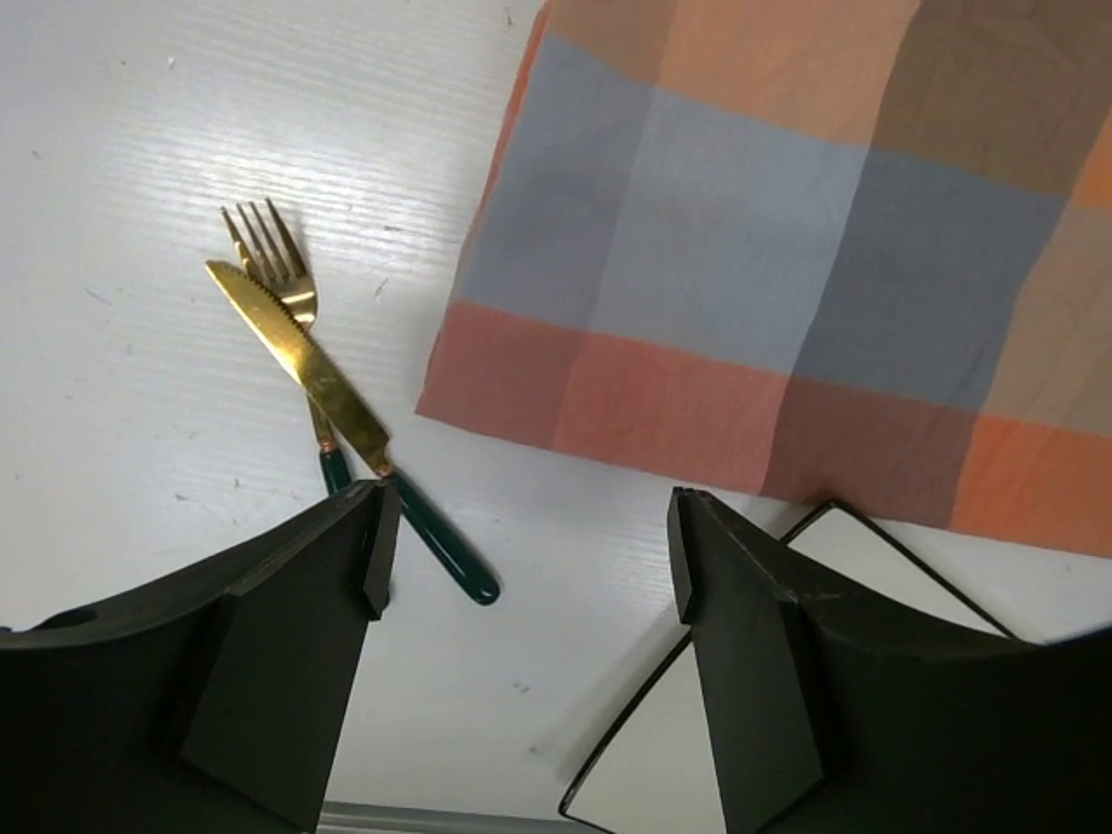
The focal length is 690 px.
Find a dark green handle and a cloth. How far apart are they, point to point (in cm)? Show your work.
Dark green handle: pixel (461, 560), depth: about 32.6 cm
Cloth: pixel (789, 247), depth: about 29.7 cm
Offset in the image plane: about 20.4 cm
Depth offset = 32.6 - 29.7 = 2.9 cm
Distance = sqrt(offset in the image plane^2 + depth offset^2) = sqrt(20.4^2 + 2.9^2) = 20.6 cm
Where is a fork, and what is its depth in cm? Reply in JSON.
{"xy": [284, 273], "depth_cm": 28.6}
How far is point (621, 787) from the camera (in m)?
0.378
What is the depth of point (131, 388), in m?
0.293
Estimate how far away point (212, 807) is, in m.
0.082
